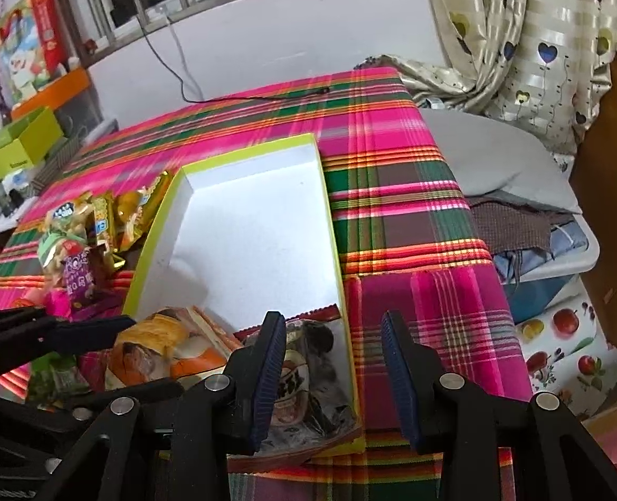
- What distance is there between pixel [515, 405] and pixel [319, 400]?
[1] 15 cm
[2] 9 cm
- 2
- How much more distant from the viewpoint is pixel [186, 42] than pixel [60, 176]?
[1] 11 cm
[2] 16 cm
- 1
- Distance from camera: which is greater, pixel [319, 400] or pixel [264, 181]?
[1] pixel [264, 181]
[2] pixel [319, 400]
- 1
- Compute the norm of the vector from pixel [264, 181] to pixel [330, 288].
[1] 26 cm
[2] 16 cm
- 2
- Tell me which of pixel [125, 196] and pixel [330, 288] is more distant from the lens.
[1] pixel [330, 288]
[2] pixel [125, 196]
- 2
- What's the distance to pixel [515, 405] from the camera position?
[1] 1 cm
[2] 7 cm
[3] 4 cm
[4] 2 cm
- 2
